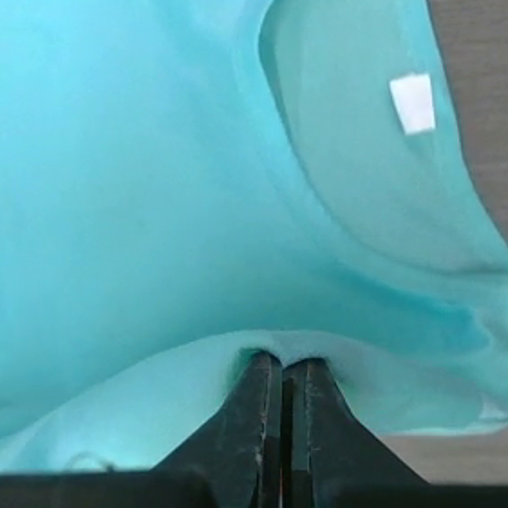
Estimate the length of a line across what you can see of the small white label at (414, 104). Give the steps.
Physical size ≈ 2.5 cm
Opposite edges: (408, 74), (420, 133)
Apparent size = sqrt((420 - 408)^2 + (133 - 74)^2) = 60 px
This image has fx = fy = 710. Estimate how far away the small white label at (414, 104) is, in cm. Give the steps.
Depth = focal length * physical size / apparent size = 710 * 2.5 / 60 = 29.6 cm
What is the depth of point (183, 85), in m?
0.321
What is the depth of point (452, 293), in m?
0.311
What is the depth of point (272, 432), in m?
0.101
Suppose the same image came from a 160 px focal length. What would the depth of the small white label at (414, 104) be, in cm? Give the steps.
Depth = focal length * physical size / apparent size = 160 * 2.5 / 60 = 6.7 cm
